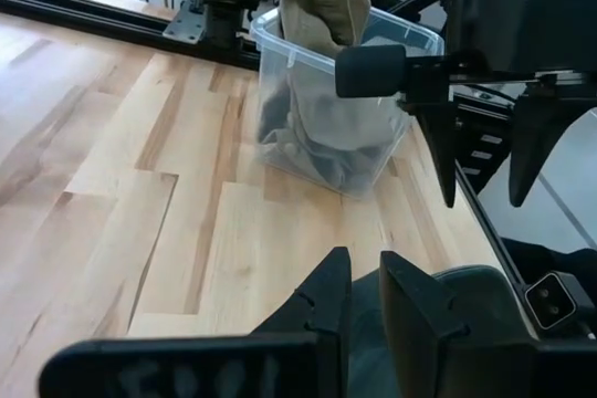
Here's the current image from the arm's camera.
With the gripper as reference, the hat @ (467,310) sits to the right.
